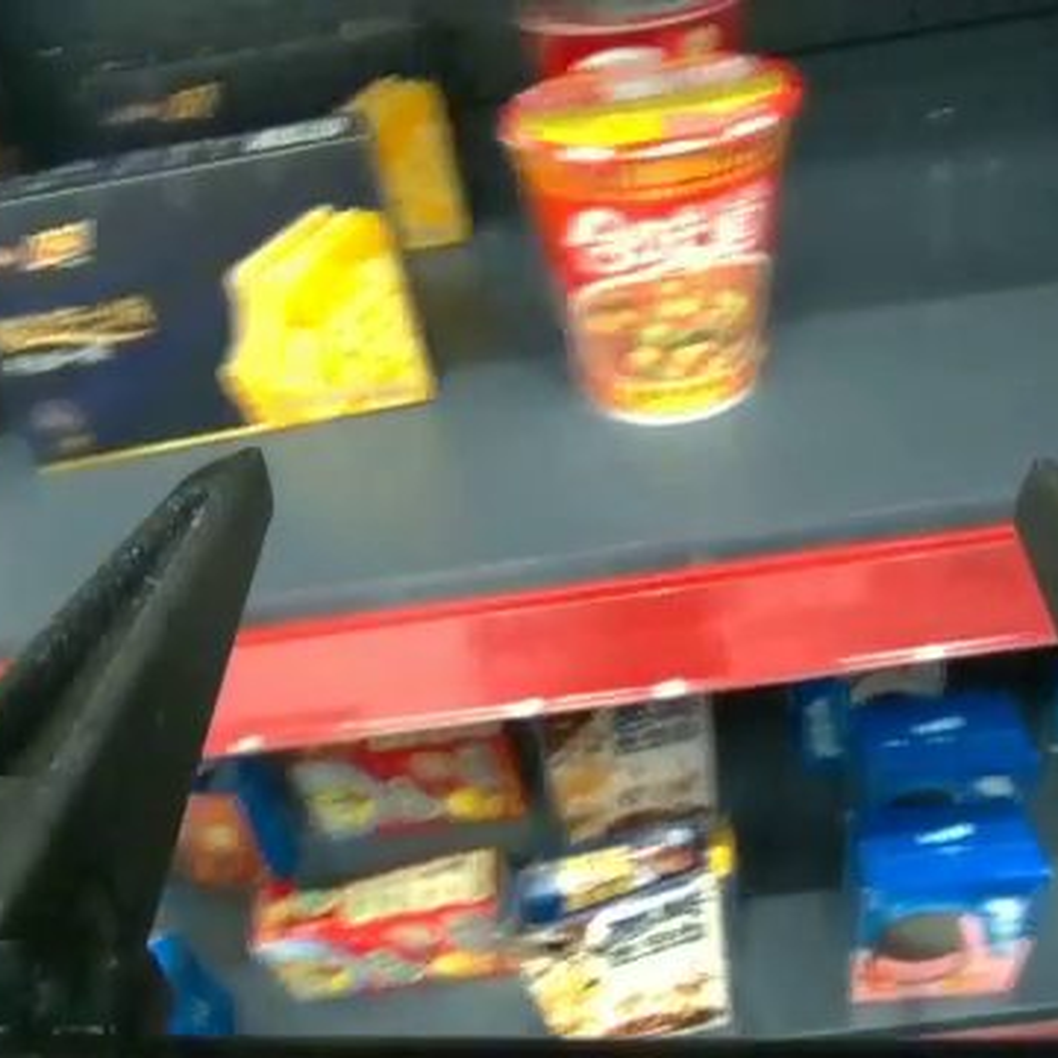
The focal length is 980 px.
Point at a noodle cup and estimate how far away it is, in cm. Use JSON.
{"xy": [642, 142], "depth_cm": 27.7}
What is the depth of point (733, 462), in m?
0.329
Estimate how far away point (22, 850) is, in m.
0.070
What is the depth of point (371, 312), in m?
0.351
